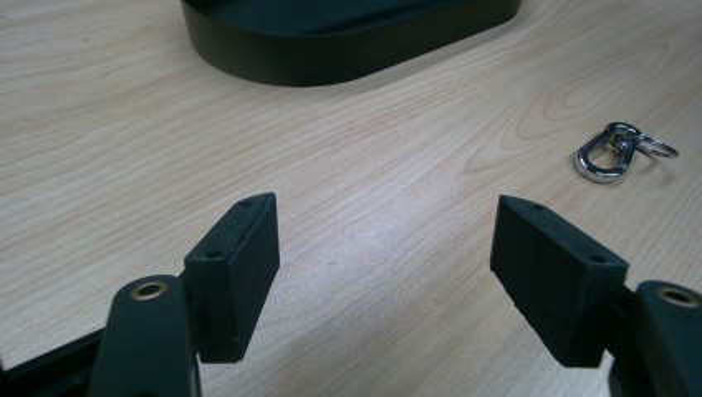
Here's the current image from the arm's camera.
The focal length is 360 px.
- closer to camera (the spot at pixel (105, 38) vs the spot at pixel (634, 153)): The spot at pixel (634, 153).
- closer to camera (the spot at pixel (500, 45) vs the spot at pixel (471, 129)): The spot at pixel (471, 129).
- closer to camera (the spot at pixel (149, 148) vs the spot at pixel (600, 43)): The spot at pixel (149, 148).
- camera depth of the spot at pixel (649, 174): 188 mm.
